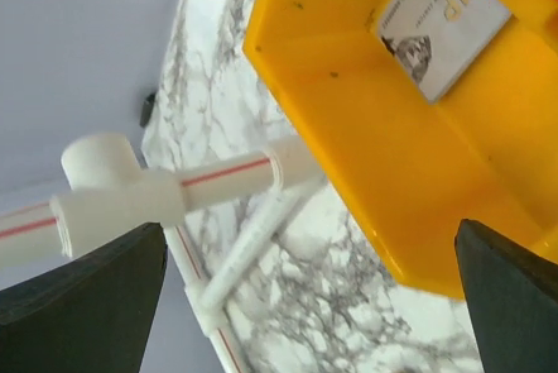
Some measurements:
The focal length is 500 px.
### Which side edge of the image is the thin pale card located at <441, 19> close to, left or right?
Right

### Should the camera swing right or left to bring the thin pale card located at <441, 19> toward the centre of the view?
Right

